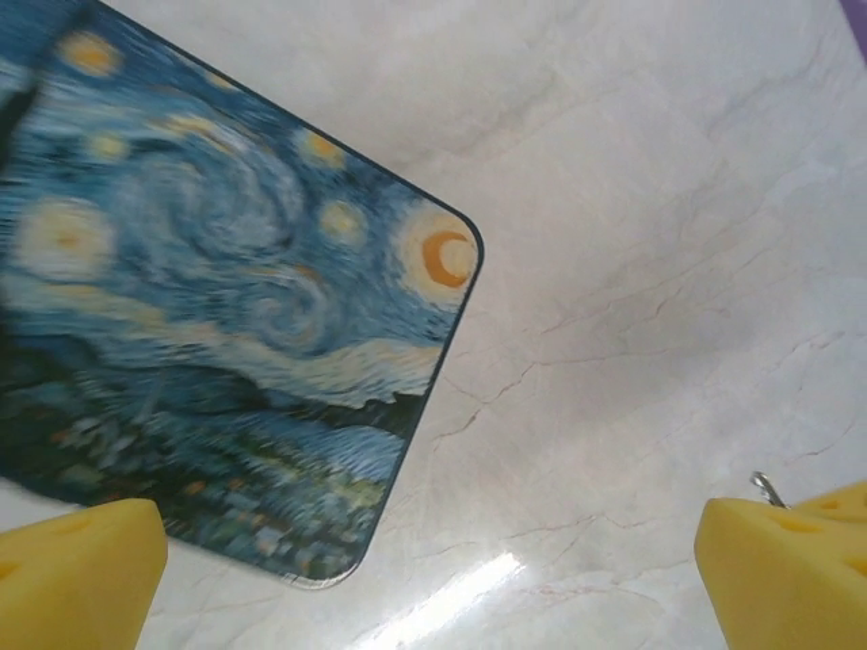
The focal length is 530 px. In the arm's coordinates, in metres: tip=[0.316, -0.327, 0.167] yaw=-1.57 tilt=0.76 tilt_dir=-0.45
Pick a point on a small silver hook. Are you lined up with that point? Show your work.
Small silver hook: at (768, 488)
Going straight down, the gripper lands at: (337, 493)
Gap right in the picture: about 0.281 m
Gap up in the picture: about -0.014 m
Picture right, in the arm's axes = (cos(yaw), sin(yaw)) = (cos(-1.57), sin(-1.57)) = (0.001, -1.000)
Picture up, in the arm's axes = (-sin(yaw), cos(yaw)) = (1.000, 0.001)
Move = gap right * picture right + gap up * picture up = 0.281 * (0.001, -1.000) + (-0.014) * (1.000, 0.001) = (-0.014, -0.281) m
New position = tip + move = (0.316, -0.327) + (-0.014, -0.281) = (0.302, -0.608) m
Length of the move = sqrt((-0.014)^2 + (-0.281)^2) = 0.281 m
Lined up (within 0.02 m)? 0.281 >= 0.02, so no
